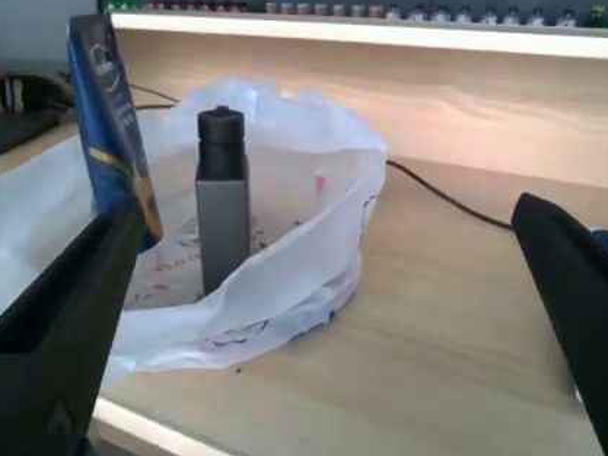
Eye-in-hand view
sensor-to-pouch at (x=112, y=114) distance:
26.5 centimeters
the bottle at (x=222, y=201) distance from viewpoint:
24.2 centimeters
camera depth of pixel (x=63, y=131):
63.7 centimeters
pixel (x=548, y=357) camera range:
26.9 centimeters
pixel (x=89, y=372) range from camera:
8.6 centimeters
